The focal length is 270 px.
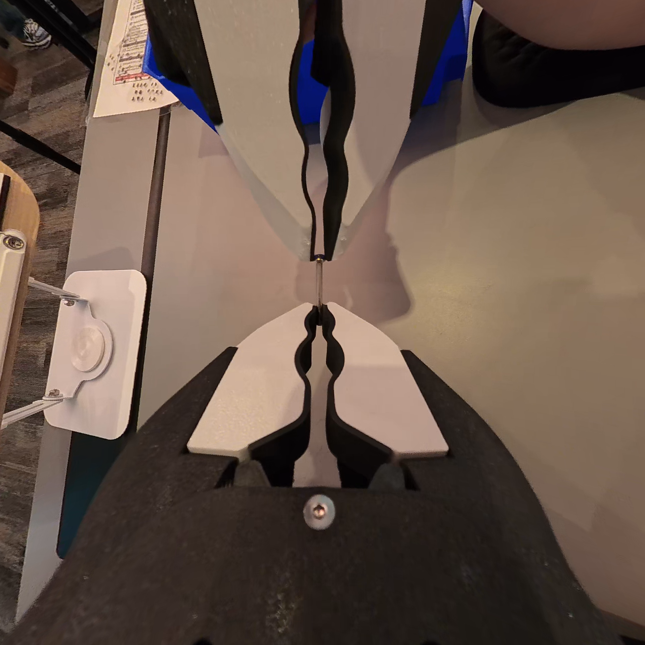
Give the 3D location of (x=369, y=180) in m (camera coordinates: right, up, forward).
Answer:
(0.017, 0.051, 0.098)

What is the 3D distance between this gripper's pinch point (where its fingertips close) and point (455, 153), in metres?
0.238

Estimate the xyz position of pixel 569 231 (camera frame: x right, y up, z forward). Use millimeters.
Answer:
(210, 78, 230)

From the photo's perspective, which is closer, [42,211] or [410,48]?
[410,48]

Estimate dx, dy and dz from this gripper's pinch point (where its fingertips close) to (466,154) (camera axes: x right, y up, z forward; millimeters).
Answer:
(140, 155, 118)

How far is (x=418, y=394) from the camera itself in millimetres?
79

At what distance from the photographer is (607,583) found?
0.198 metres

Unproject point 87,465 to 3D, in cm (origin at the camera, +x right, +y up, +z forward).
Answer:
(-31.5, -19.2, 36.3)

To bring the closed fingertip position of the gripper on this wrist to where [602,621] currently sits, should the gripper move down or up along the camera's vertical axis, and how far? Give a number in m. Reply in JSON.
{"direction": "down", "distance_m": 0.054}

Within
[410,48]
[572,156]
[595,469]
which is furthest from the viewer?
[572,156]

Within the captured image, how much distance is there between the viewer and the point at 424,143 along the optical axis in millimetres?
275

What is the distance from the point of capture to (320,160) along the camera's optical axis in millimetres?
309

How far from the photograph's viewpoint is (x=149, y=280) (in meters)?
0.370

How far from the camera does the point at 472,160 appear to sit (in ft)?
0.853

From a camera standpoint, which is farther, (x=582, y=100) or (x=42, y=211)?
(x=42, y=211)

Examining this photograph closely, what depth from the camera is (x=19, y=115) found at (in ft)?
6.166

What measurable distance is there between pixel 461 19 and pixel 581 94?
13.1 cm

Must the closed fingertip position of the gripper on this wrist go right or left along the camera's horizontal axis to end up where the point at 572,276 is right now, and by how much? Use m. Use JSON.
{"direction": "right", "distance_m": 0.210}

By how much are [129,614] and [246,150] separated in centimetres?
10.5

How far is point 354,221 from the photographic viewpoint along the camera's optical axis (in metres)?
0.105

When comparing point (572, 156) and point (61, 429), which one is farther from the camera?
point (61, 429)

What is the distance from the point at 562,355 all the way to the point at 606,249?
0.307 feet

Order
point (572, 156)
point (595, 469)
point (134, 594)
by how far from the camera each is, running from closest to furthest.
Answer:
1. point (134, 594)
2. point (595, 469)
3. point (572, 156)

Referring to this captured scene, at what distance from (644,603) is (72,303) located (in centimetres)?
64.7

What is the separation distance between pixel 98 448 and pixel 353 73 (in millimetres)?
483

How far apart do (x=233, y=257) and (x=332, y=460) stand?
25.4 centimetres

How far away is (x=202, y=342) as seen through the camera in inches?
13.00
